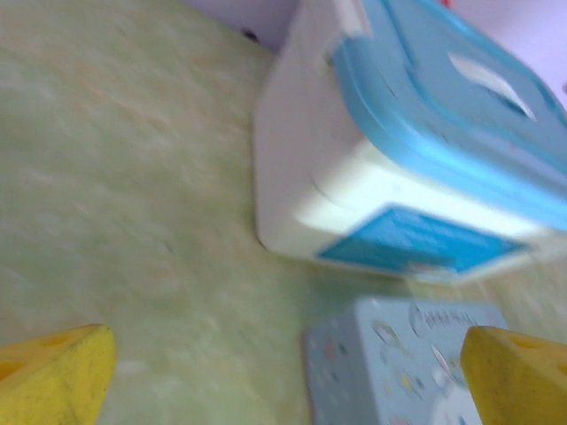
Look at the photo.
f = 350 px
The estimated depth of the tin at pixel (407, 354) from the camera is 23.3 centimetres.
Of point (407, 247) and point (330, 349), nearest the camera position is point (330, 349).
The segment joining the tin at pixel (407, 354) and point (416, 117) has a length of 15.7 centimetres.
A straight line from point (100, 340) to point (330, 349) would be 18.9 centimetres long.
